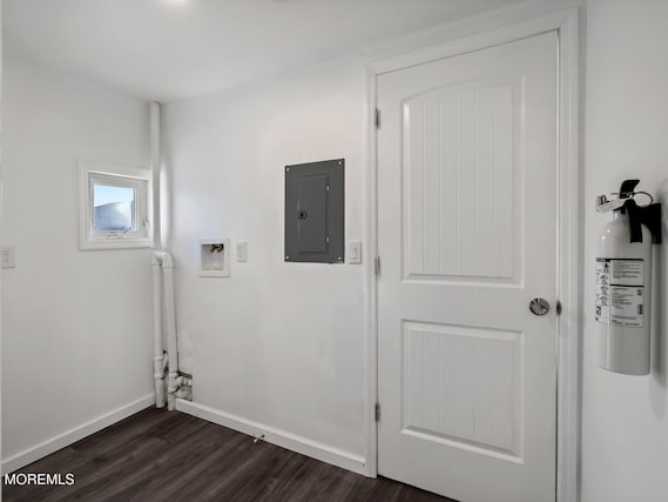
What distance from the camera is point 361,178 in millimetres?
1872

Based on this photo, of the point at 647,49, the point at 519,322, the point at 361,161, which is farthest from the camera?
the point at 361,161

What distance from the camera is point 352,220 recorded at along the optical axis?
75.1 inches

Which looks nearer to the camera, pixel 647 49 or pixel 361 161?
pixel 647 49

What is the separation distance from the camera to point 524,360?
5.00 feet

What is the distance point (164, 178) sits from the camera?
2668 millimetres

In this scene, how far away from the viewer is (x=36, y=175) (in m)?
2.05

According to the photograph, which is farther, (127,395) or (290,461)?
(127,395)

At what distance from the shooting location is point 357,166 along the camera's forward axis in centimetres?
188

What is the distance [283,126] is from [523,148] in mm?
1331

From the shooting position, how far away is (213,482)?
1.83 m

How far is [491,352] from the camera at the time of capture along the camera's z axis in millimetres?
1584

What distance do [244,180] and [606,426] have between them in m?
2.15

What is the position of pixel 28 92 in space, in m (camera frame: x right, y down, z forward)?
(-1.78, -0.92, 2.01)

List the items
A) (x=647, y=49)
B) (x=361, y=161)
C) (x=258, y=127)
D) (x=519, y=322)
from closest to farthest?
1. (x=647, y=49)
2. (x=519, y=322)
3. (x=361, y=161)
4. (x=258, y=127)

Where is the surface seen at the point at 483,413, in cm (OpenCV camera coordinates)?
(69, 75, 160)

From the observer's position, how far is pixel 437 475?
170 cm

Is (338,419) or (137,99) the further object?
(137,99)

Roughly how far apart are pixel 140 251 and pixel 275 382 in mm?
1433

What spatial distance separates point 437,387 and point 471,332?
33 centimetres

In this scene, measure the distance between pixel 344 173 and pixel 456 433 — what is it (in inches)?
56.3

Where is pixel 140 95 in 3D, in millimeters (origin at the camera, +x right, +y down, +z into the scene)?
(-1410, -1129, 2515)

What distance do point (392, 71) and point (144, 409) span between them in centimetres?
286
